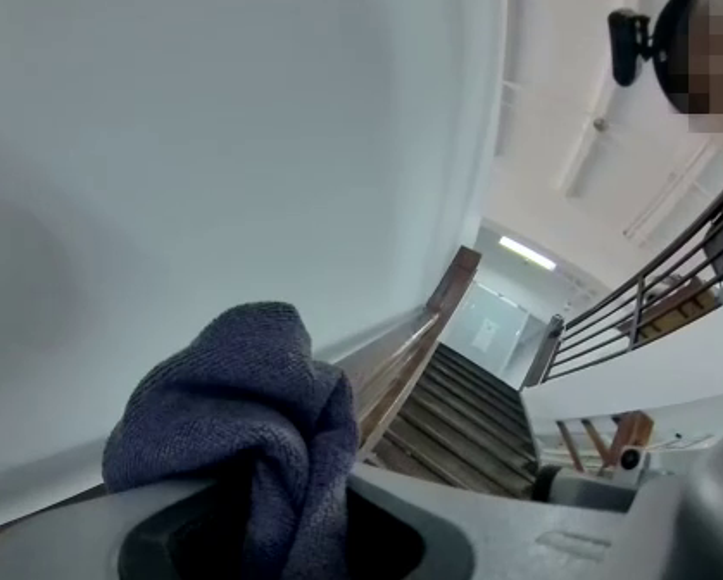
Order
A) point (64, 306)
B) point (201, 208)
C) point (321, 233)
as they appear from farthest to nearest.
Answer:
point (321, 233) → point (201, 208) → point (64, 306)

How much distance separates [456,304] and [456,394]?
110.8 cm

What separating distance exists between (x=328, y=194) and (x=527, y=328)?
21.592 feet

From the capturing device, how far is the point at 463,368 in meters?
2.806

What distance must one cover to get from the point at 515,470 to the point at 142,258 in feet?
7.592

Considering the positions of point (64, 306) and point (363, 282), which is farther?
point (363, 282)

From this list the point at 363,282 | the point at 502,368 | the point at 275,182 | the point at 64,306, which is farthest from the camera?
the point at 502,368

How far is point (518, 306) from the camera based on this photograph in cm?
584.2

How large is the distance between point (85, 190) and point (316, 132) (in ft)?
0.581

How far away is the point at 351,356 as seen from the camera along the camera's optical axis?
1.465 feet

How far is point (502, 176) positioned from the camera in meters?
5.176

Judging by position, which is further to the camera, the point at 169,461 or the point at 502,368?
the point at 502,368

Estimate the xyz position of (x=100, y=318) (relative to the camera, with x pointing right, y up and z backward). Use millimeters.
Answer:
(-150, -10, -105)

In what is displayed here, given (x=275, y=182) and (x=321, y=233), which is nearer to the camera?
(x=275, y=182)

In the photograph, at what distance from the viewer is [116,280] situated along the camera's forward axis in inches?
4.29

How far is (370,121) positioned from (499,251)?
21.747 ft

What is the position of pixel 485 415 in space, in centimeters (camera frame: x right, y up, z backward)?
(112.7, -103.6, -208.6)

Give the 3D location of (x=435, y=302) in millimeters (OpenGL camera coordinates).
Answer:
(414, -66, -1478)

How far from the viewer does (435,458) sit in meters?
1.350

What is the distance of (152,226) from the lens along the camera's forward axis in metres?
0.120

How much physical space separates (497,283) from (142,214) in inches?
267.15

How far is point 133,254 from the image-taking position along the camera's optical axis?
11.5 cm

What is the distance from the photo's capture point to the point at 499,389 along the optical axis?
276.3 centimetres
